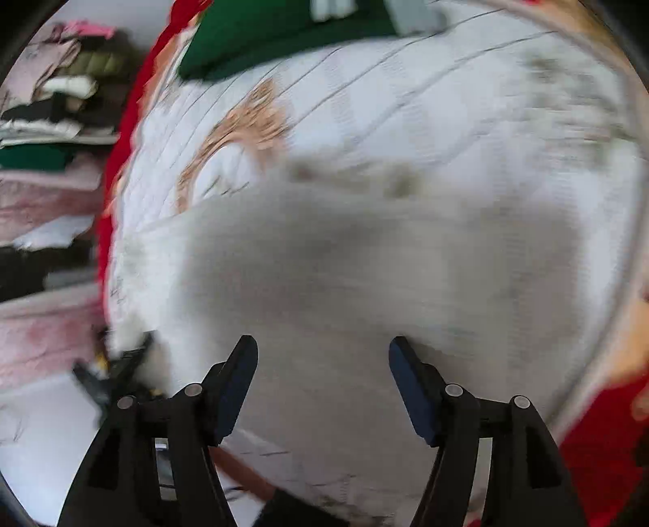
### Depth reading at the spot at pixel (x=155, y=146)? Tell me briefly.
The spot at pixel (x=155, y=146) sits about 325 millimetres away.

### How far away does the spot at pixel (x=428, y=343) sit from the point where this was shot? Tell me briefly.
That's 153 millimetres.

### Which is the more distant of the spot at pixel (x=146, y=148) and the spot at pixel (x=201, y=186)? Tell me briefly.
The spot at pixel (x=146, y=148) is farther.

### How far does the spot at pixel (x=147, y=181) lie from the point of view of this shot? Tell me briefly.
335 millimetres.

### Could you figure out which of the spot at pixel (x=303, y=150) and the spot at pixel (x=163, y=146) is farther away? Tell me briefly.
The spot at pixel (x=163, y=146), it's more distant.

